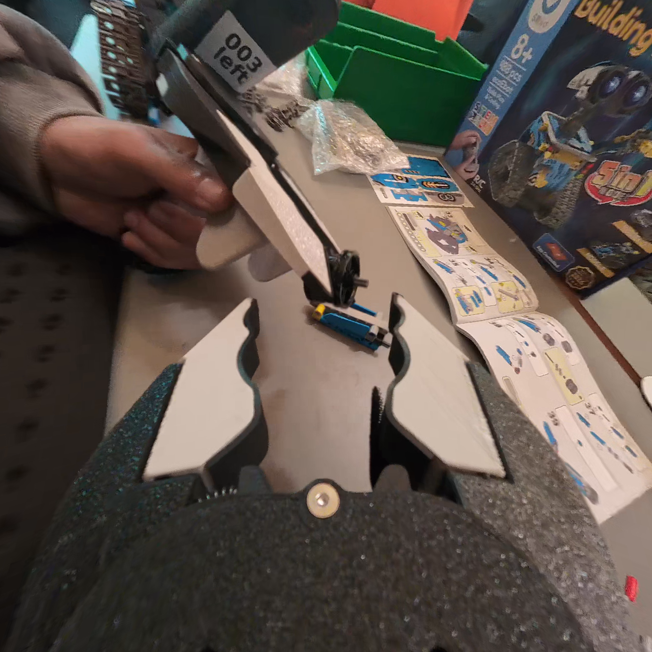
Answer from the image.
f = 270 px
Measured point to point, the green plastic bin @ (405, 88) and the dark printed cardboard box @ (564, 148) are 0.226 meters apart.
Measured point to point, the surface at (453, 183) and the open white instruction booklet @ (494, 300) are 0.250 meters apart.
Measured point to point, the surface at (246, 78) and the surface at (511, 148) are 0.385 meters apart.
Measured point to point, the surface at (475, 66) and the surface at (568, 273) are 0.406 meters apart.
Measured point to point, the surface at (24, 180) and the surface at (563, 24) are 0.525 meters apart.
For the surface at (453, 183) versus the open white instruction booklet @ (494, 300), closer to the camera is the open white instruction booklet @ (494, 300).
